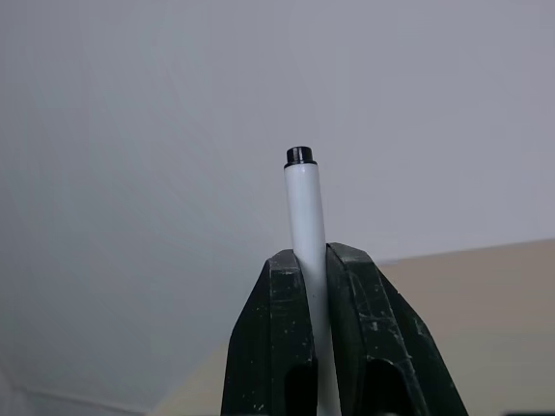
Looking at this photo, is the surface at (358,344) or the surface at (319,311) farther from where the picture was taken?
a: the surface at (319,311)
b: the surface at (358,344)
=> a
Camera-to-surface at (271,327) range?
a: 2.5 inches
b: 1.6 inches
=> a
What's the distance to the white marker at pixel (307,235) from the camera position?
a: 0.5 inches
b: 3.6 inches
c: 1.9 inches
d: 1.0 inches
=> b
How far off is the surface at (280,279) from whoever took this picture?
a: 2.9 inches
b: 10.4 inches
c: 1.6 inches
d: 5.5 inches
=> a
Kindly provide the distance between the surface at (295,277) and the surface at (319,311).
a: 2.7 inches
b: 1.3 inches
c: 5.8 inches
d: 0.6 inches
=> d
What's the distance from my viewpoint to the surface at (319,234)?
a: 3.6 inches
b: 2.0 inches
=> a
What's the depth of the surface at (287,175) in this frame?
a: 1.9 inches
b: 3.7 inches
c: 1.0 inches
=> b
Distance of the surface at (319,234) relative to the surface at (358,344)?
a: 1.3 inches
b: 2.9 inches
c: 0.6 inches
d: 6.4 inches
=> a
